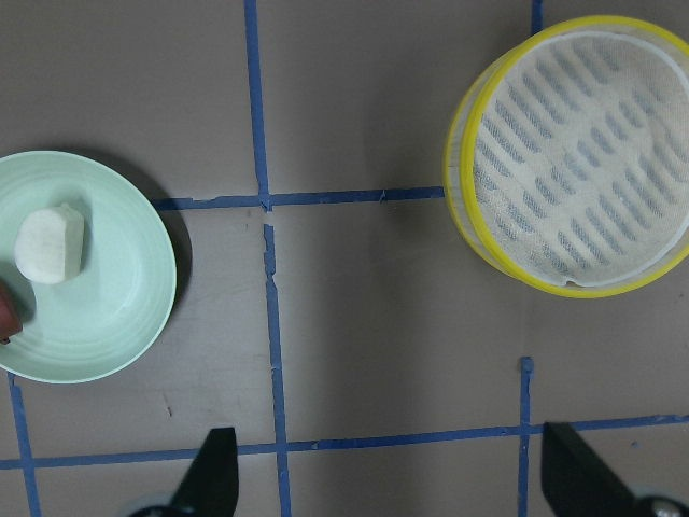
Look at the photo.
Query: Could you estimate how far pixel column 184, row 124 is from the camera (inches)? Just the number.
Result: 17.0
Query: What distance is pixel column 357, row 315 from the camera at (inches)? Just the number.
Result: 18.5
Query: I need the actual distance from pixel column 184, row 124 to pixel column 1, row 306, not the on-screen one. Give it in inches. Just the number.
Result: 8.5
Query: distance camera pixel column 375, row 280
Give it in inches. Just the number.
Result: 18.3
Query: Estimate how far from the lens pixel column 1, row 306 is. Give it in inches. Just the number.
Result: 16.5
Query: What is the depth value of pixel column 254, row 248 (inches)? Just the number.
Result: 17.9
Query: Please give distance of pixel column 295, row 392 from pixel column 254, row 248. Give it in inches. Just the number.
Result: 5.7
Query: Does pixel column 295, row 392 lie beyond 8 inches of the camera? (yes/no)
Result: yes
